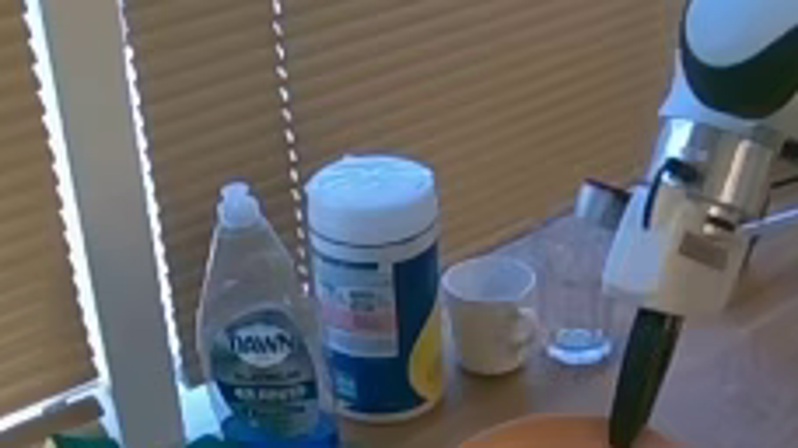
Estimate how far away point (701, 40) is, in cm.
81.5
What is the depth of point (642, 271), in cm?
87.8
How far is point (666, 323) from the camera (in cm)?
95.4
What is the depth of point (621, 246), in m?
0.885
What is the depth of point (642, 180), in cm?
95.4
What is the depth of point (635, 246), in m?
0.881
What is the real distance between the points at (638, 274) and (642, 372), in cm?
10.6
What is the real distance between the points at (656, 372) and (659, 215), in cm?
13.3
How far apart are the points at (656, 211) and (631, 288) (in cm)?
5.1
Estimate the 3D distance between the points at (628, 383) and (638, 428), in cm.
3.2
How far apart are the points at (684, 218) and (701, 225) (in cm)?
4.4
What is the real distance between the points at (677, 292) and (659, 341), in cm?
4.2
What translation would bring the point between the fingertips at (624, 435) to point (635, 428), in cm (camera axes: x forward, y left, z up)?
-1.2, -0.6, 0.6
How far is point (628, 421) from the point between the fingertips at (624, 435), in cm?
1.5
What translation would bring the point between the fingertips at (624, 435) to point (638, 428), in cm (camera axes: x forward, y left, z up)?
-1.3, -0.8, 0.6
